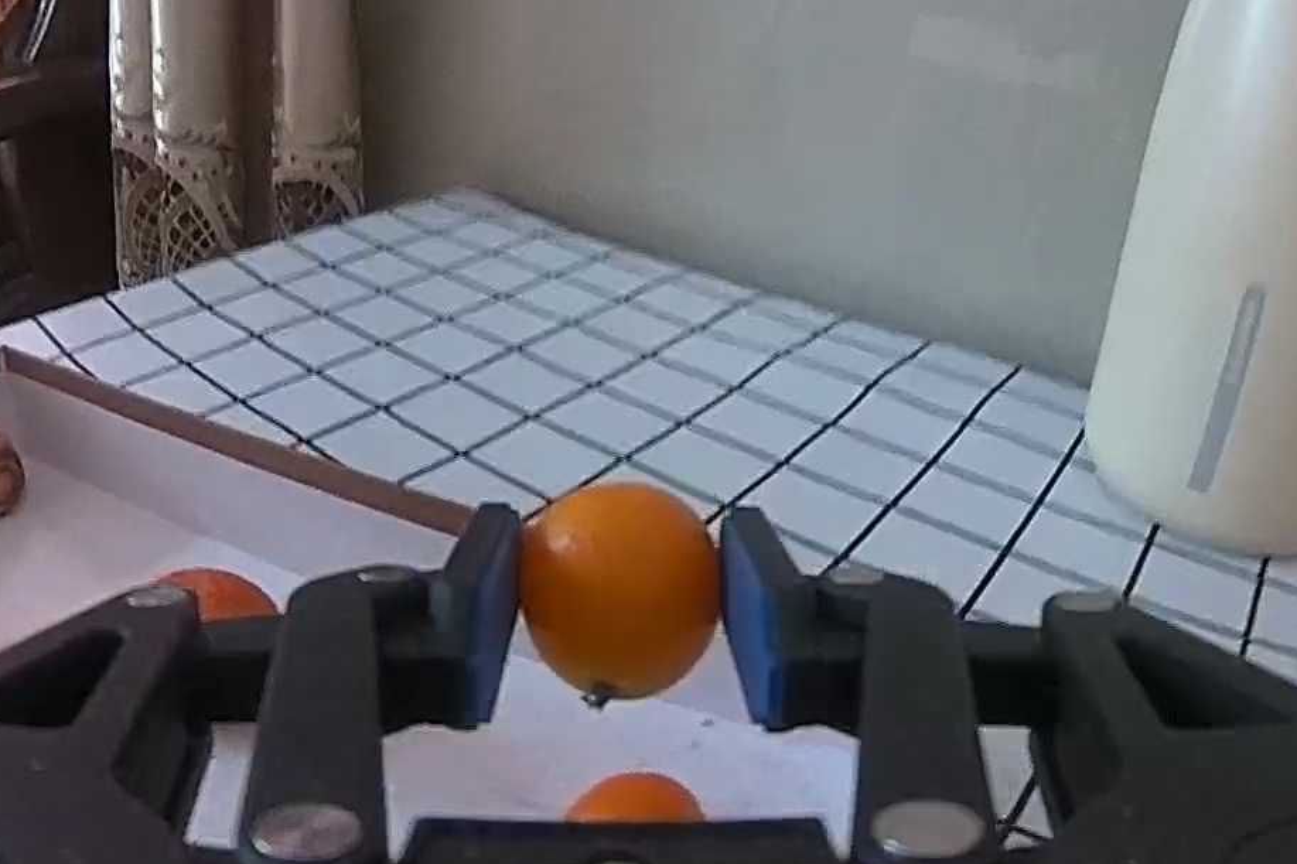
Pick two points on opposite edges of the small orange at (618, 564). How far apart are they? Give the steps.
Physical size ≈ 2.8 cm
Edges: (612, 483), (628, 698)
Size in the image = √((628 − 612)² + (698 − 483)²) = 216 px
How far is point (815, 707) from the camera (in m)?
0.10
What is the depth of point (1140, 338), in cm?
36.0
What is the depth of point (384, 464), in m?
0.38
